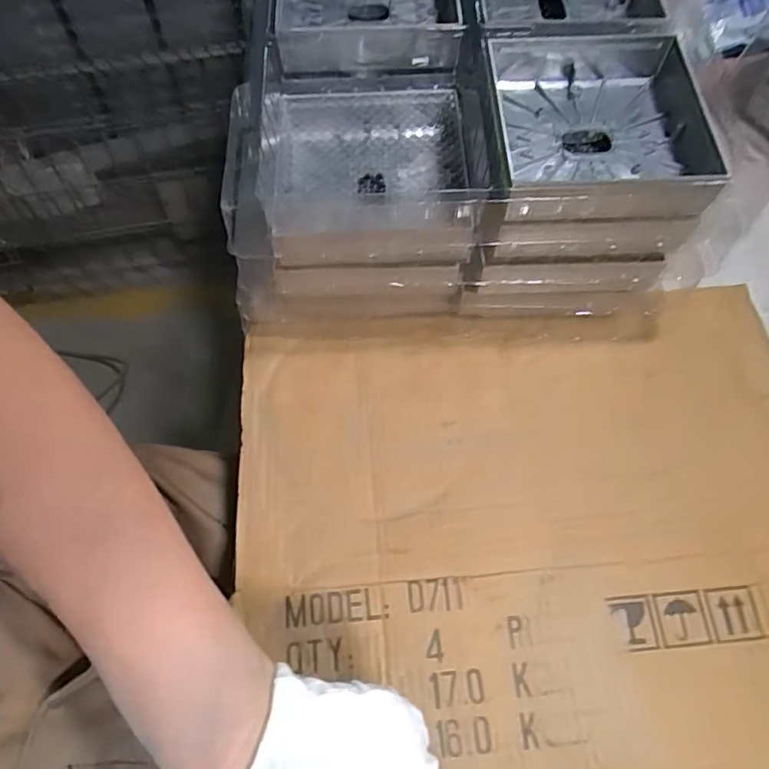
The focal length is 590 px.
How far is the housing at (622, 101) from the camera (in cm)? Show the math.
Opposite edges: (500, 114), (705, 109)
Physical size ≈ 14.1 cm
Size in pixels = √((705 − 500)² + (114 − 109)²) = 205 px
Depth = focal length × physical size / size in pixels = 590 × 14.1 / 205 = 40.6 cm
